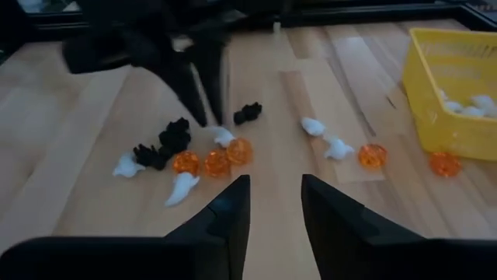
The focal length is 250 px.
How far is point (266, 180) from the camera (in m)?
0.219
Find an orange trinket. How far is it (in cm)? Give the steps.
Position in the image: (444, 162)
Endpoints: (445, 152), (445, 176)
Size in the image = 176 - 152 = 24 px
True size ≈ 2.2 cm
Distance from the camera = focal length · true size / size in the image = 250 · 2.2 / 24 = 22.9 cm
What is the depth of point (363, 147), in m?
0.230
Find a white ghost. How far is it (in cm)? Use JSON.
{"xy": [126, 168], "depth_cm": 21.9}
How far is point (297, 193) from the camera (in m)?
0.210
